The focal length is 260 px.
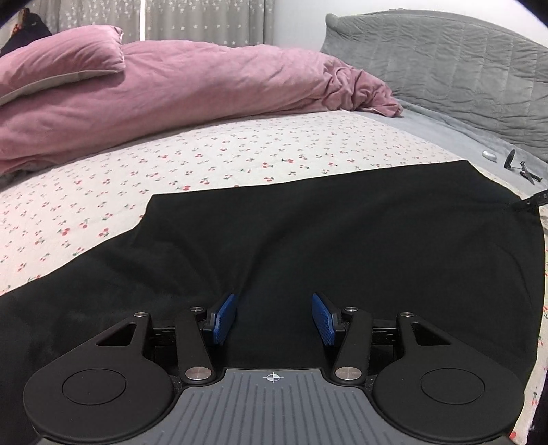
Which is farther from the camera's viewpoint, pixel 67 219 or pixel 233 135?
pixel 233 135

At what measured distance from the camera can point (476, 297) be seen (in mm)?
145

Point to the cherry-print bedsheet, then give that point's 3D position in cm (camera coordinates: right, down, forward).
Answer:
(205, 154), at (-10.8, -12.2, 37.1)

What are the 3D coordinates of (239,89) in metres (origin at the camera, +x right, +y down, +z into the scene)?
(-0.085, -0.343, 0.535)

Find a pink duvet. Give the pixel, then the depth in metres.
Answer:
(188, 86), 0.462 metres

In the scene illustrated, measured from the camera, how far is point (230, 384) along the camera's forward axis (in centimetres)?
5.2

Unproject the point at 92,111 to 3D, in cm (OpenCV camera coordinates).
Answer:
(-36.2, -23.9, 36.1)

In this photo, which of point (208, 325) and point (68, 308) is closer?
point (208, 325)

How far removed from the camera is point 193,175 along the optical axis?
12.12 inches

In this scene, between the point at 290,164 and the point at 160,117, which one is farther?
the point at 160,117

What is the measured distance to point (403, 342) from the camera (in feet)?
0.221

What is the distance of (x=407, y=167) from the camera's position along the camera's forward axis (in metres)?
0.312

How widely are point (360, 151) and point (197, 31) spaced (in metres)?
2.169

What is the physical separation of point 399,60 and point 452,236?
1300mm

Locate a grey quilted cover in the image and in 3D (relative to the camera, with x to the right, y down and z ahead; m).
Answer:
(463, 78), at (0.840, -0.687, 0.734)

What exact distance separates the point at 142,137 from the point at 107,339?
52.6 cm

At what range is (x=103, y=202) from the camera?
0.251 m

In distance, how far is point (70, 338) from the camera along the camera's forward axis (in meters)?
0.104

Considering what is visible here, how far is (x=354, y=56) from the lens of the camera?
1.220 m

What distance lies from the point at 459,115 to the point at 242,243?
117.3 centimetres
